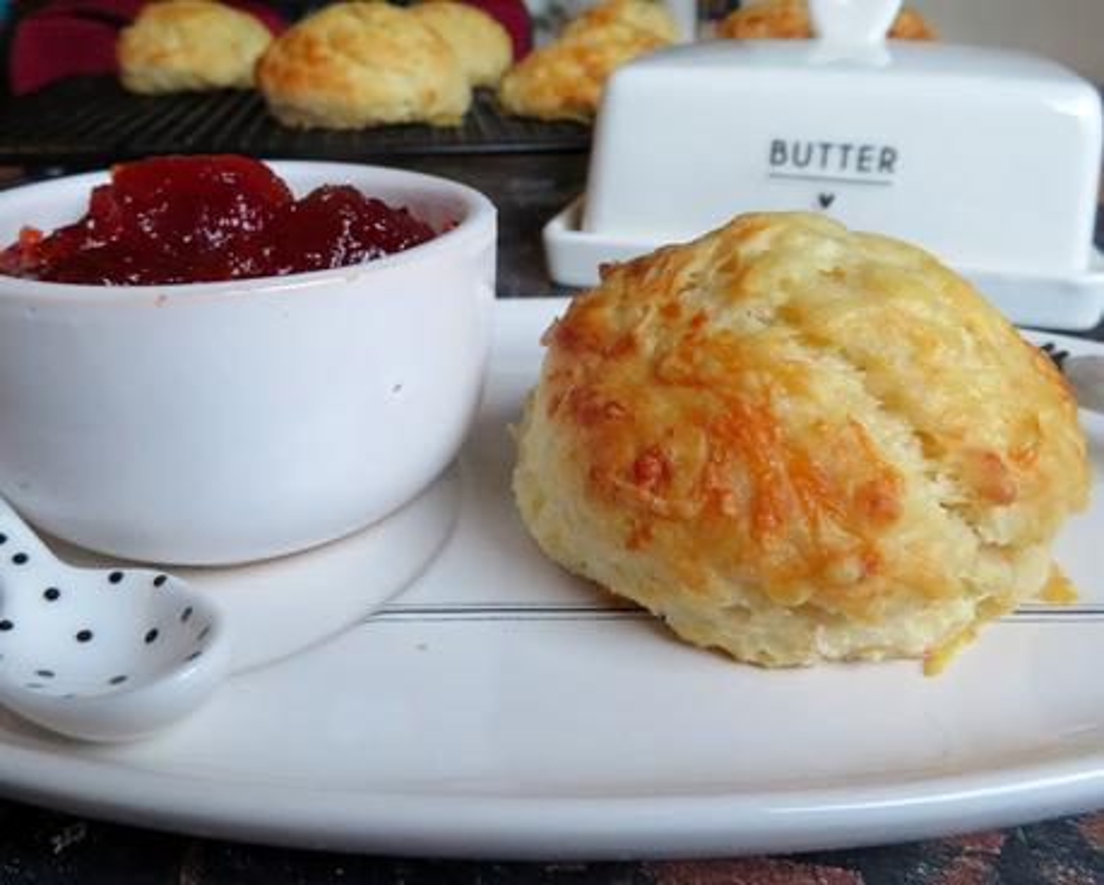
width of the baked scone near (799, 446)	0.072 m
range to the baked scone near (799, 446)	0.222 m
